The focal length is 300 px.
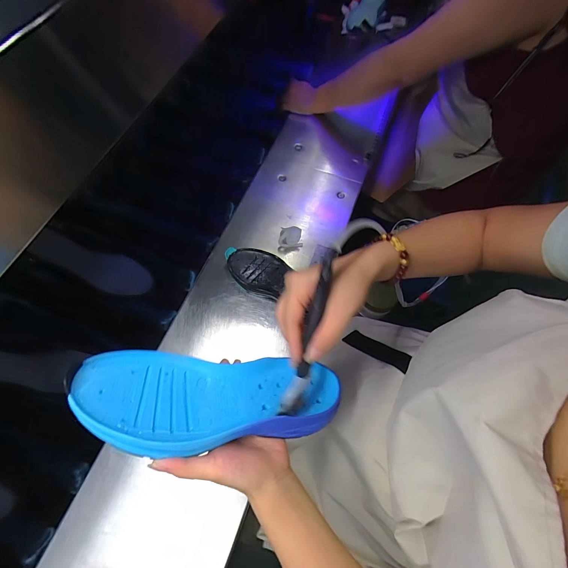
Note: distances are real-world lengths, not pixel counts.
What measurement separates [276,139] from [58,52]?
0.651m

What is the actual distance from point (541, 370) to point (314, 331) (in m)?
0.155

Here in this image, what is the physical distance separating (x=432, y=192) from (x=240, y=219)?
497 millimetres

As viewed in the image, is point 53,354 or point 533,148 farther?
point 533,148

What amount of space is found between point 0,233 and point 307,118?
2.457ft

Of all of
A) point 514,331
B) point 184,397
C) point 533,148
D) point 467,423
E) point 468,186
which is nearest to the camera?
point 467,423

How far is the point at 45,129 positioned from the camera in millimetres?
538

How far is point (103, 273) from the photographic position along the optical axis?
1.947ft

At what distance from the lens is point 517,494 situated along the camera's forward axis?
0.153 meters

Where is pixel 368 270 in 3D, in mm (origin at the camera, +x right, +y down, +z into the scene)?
(81, -13, 285)

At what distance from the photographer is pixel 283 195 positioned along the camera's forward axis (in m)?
0.689

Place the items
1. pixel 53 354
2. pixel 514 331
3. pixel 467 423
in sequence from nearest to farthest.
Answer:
1. pixel 467 423
2. pixel 514 331
3. pixel 53 354

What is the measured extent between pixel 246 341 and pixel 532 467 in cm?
42.8

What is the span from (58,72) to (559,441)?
4.315ft

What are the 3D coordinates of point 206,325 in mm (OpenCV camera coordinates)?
(-140, 74, 539)

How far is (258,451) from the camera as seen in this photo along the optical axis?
0.951 ft

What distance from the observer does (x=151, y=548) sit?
419 mm

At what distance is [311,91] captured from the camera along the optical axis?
82.9 cm

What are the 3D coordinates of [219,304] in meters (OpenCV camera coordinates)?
(-0.119, 0.037, 0.557)

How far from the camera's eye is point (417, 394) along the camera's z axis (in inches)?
9.52

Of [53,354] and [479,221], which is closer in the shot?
[479,221]

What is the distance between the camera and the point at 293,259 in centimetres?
60.0

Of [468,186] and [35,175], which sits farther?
[468,186]
